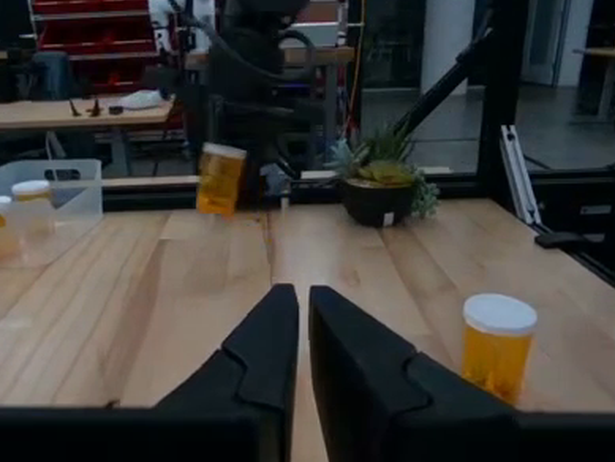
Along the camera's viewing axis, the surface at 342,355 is 79 millimeters out.
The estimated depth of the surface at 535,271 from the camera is 558 millimeters.
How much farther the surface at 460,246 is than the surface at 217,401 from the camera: 556 millimeters.
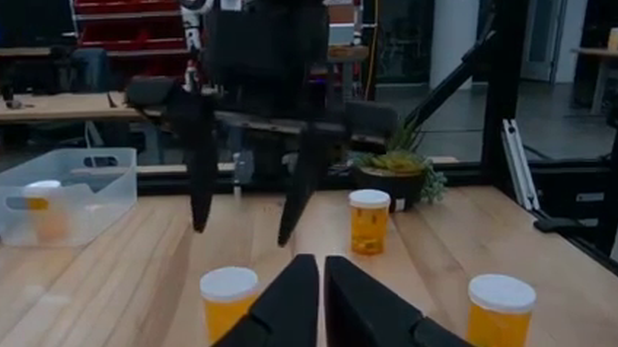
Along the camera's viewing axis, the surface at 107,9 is 3472 millimeters out.
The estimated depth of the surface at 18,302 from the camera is 448 millimeters.
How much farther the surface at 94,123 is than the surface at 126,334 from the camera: 2077 millimeters.
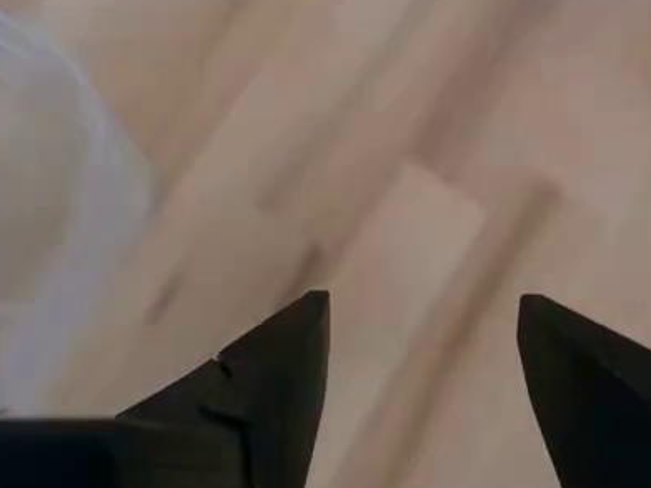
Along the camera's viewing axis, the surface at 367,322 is 218 millimeters out.
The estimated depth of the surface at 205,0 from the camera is 221 millimeters.
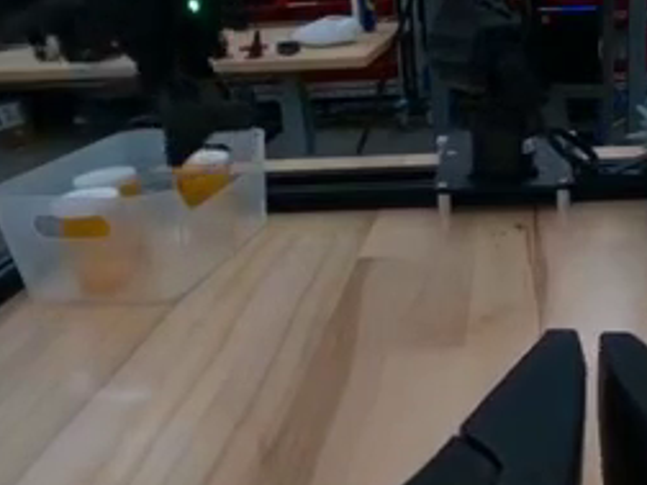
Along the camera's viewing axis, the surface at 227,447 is 447 millimeters out.
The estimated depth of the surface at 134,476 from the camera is 436 millimeters.
